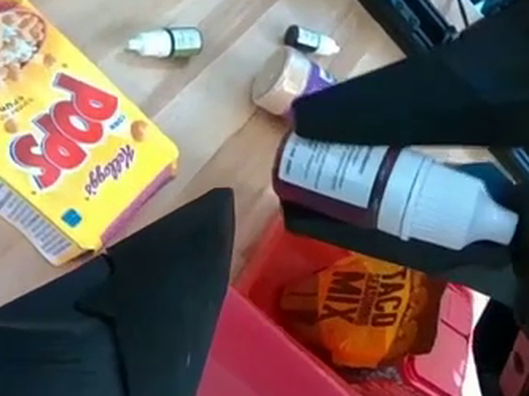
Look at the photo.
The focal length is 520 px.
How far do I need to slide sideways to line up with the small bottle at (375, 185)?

2 millimeters to the left

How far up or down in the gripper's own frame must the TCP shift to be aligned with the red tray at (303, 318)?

161 millimeters down

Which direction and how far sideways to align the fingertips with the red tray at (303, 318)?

28 millimeters to the left

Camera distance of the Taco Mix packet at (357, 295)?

296 millimeters

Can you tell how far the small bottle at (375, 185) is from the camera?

101 millimeters

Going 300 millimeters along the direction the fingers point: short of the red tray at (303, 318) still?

No

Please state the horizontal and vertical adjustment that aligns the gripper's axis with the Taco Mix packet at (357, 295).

4 millimeters to the right / 140 millimeters down

